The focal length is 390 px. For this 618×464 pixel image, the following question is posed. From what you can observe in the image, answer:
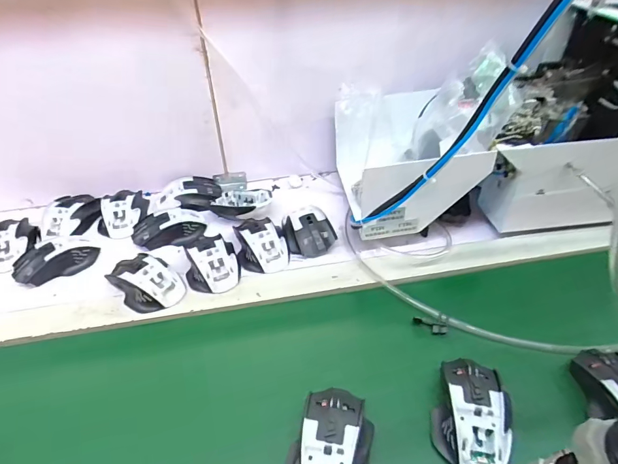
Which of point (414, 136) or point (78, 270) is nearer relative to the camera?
point (78, 270)

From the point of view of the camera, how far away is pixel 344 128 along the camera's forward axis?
0.658 meters

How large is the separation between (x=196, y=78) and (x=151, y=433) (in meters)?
0.557

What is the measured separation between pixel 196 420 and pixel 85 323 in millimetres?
252

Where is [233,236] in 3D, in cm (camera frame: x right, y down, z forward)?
(-12.0, 0.7, 62.2)

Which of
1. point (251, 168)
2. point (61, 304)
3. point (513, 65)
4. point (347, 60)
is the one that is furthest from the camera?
point (251, 168)

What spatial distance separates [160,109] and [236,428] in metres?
0.533

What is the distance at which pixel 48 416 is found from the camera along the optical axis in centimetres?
56.3

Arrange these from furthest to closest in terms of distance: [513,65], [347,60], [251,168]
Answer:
[251,168]
[347,60]
[513,65]

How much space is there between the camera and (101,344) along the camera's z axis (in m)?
0.616

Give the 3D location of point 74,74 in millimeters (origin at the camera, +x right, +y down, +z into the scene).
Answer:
(-362, -244, 605)

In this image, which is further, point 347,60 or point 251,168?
point 251,168

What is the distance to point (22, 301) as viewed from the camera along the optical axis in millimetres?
543

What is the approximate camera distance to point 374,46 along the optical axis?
60.5 cm

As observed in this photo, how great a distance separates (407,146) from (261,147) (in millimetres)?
253

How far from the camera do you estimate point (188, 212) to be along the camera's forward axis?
2.137 feet

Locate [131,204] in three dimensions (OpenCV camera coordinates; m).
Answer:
(-0.294, -0.046, 0.650)

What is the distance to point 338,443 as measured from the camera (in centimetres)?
35.9

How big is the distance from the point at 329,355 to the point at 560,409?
0.309 meters

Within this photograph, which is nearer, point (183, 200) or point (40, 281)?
point (40, 281)

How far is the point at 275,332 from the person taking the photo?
2.156 feet

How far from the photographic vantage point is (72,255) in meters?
0.572
